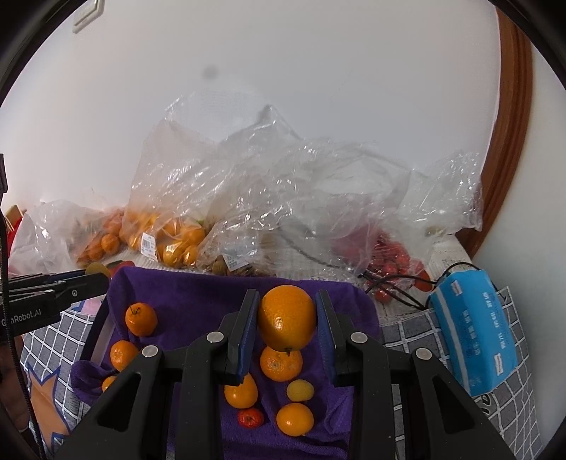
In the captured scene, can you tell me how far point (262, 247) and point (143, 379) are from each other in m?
0.23

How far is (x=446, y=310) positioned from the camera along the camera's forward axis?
20.4 cm

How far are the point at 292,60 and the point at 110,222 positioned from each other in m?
0.43

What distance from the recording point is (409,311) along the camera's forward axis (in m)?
0.24

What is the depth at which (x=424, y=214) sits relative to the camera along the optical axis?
281 millimetres

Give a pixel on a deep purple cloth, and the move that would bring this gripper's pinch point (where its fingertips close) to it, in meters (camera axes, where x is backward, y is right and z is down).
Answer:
[198, 297], offset (-0.126, -0.114, 0.035)

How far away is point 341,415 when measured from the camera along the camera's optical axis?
5.66 inches

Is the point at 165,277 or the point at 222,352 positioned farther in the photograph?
the point at 165,277

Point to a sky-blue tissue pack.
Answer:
[474, 329]

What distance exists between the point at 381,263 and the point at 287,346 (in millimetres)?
218

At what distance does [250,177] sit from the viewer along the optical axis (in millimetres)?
247

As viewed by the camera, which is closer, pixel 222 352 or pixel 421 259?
pixel 222 352

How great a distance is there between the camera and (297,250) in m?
0.27

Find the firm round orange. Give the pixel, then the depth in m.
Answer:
[287, 317], 0.100 m

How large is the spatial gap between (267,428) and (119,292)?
255 millimetres

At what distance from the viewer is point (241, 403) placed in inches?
6.19

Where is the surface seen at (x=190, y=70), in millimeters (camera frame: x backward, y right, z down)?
(-220, -140, -247)

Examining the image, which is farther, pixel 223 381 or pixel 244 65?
pixel 244 65

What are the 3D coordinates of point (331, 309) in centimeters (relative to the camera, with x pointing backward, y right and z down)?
(-9.8, 2.1, 3.2)

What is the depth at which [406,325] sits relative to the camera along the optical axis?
22.6 centimetres
